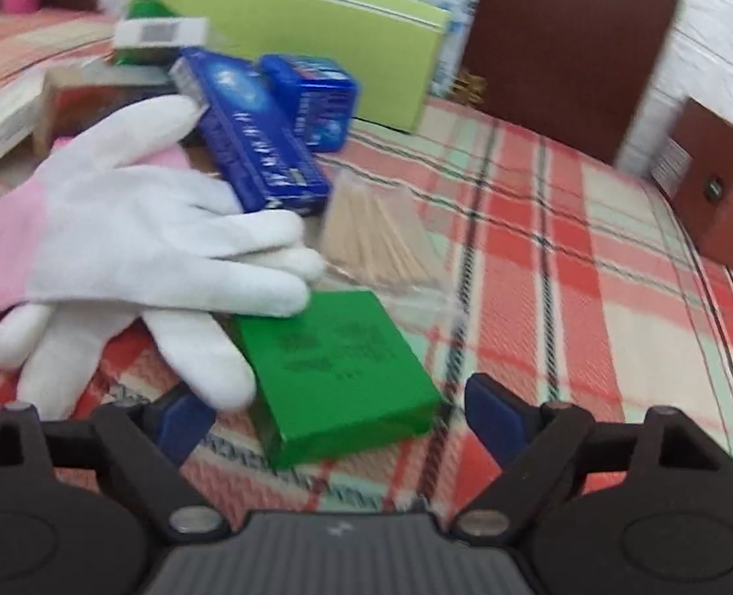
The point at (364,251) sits 23.5 centimetres from the camera.
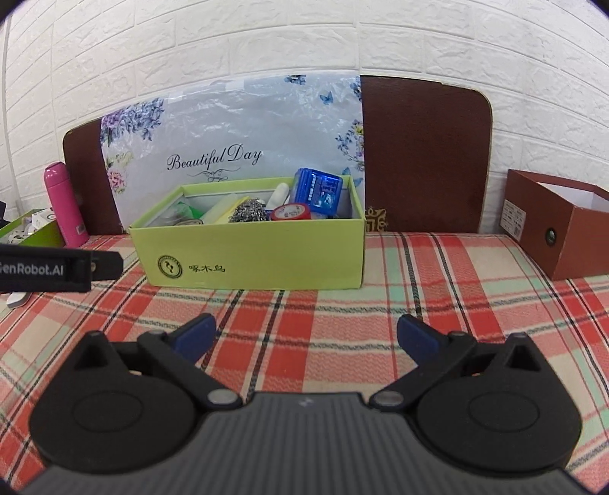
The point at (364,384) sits 21.1 centimetres from the camera.
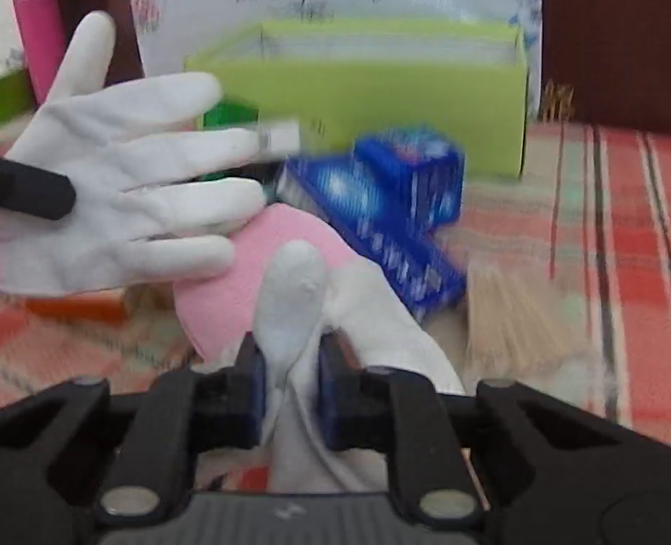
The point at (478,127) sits 37.9 centimetres from the camera.
